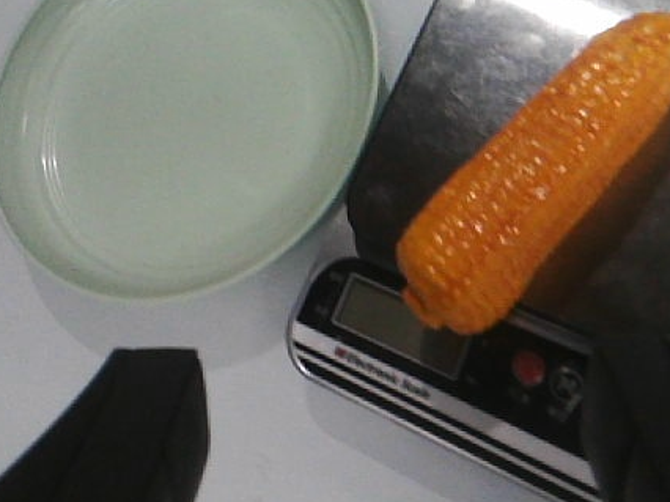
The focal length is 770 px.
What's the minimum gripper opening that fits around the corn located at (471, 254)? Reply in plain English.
That'd be about 4.1 cm.
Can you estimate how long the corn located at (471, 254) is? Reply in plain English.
13.4 cm end to end.
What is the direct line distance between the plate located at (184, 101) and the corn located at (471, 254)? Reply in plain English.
Looks like 19.2 cm.
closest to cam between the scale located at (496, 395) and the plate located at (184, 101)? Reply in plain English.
The closer one is the scale.
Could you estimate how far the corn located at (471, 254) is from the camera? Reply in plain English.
Roughly 25.0 cm.
